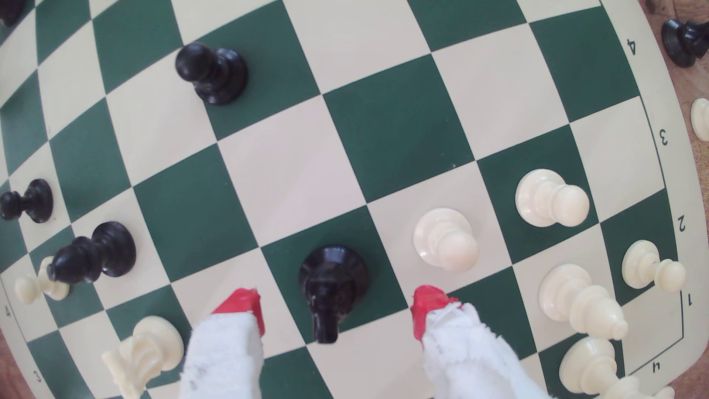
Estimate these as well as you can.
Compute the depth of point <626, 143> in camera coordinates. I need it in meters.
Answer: Somewhere near 0.142 metres.
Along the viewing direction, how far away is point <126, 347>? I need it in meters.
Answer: Close to 0.122 metres.
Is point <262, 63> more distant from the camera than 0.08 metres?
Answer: Yes.
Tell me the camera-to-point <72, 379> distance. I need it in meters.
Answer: Close to 0.149 metres.
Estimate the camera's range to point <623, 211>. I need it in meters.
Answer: It's 0.145 metres away.
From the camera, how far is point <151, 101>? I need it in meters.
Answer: Estimated at 0.138 metres.
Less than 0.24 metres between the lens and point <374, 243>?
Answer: Yes.
